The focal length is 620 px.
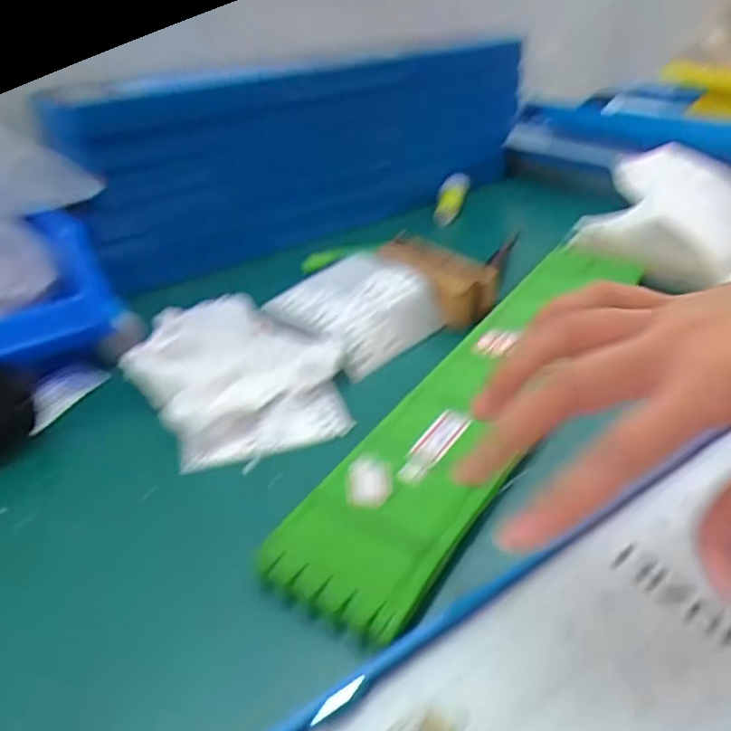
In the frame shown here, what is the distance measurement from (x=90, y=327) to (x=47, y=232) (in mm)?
79

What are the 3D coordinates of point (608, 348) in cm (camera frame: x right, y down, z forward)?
(8.1, -0.6, 20.6)

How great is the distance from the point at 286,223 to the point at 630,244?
0.284 m

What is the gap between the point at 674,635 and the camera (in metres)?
0.218

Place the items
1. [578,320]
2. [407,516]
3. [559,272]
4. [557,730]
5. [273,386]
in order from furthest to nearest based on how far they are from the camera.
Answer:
[559,272]
[273,386]
[407,516]
[578,320]
[557,730]

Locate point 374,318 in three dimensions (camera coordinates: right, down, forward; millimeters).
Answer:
(6, -29, 389)

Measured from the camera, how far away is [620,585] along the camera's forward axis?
236mm

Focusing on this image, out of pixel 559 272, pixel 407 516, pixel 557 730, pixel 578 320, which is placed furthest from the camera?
pixel 559 272

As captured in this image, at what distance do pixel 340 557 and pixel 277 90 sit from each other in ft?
1.192

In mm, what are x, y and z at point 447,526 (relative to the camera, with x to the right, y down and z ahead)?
(33, 64, 247)

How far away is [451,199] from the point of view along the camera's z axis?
23.41 inches

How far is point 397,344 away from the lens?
15.33 inches

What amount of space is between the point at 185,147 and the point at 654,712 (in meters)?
0.436

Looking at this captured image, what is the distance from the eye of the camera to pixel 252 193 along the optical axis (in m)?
0.510

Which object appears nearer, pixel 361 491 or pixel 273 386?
pixel 361 491

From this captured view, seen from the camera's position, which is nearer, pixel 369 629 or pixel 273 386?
pixel 369 629

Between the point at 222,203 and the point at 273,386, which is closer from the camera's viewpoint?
the point at 273,386

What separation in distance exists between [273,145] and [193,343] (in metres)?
0.204

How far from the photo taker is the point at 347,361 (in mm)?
365

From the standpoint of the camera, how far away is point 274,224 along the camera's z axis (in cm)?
53.7

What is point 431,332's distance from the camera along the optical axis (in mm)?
403

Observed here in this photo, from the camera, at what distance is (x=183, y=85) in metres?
0.438
